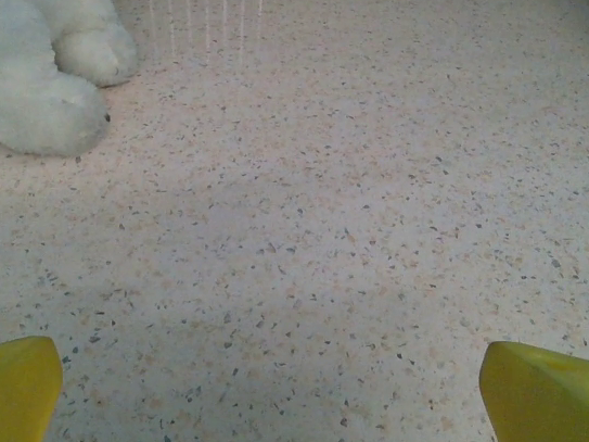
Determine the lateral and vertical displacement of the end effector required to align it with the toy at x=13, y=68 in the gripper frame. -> Shift 12.5 centimetres to the left and 4.1 centimetres up.
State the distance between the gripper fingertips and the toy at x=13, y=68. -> Around 19.4 centimetres, I'd say.
